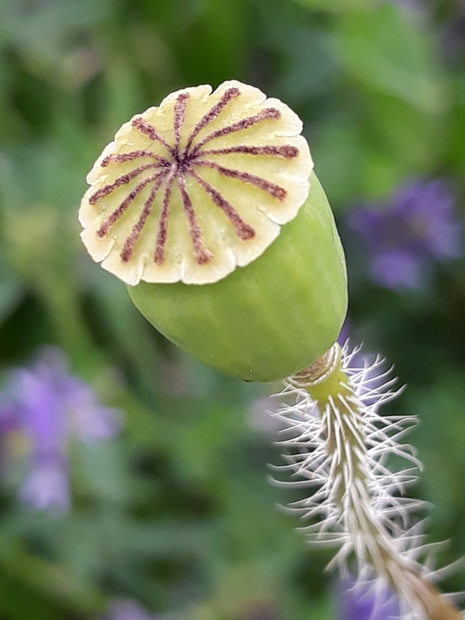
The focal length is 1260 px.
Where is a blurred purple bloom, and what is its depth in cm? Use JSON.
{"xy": [409, 233], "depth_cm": 19.3}
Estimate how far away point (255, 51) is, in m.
0.211
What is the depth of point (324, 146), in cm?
19.2
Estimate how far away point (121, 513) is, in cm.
16.9
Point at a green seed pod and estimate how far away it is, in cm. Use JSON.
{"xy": [221, 231], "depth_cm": 6.3}
